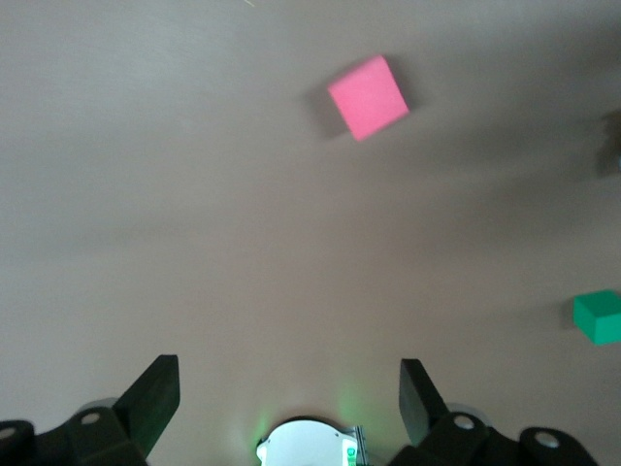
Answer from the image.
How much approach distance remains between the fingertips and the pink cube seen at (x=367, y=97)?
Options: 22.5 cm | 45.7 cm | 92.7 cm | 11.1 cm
22.5 cm
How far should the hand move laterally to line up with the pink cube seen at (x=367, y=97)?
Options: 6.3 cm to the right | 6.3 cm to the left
6.3 cm to the right
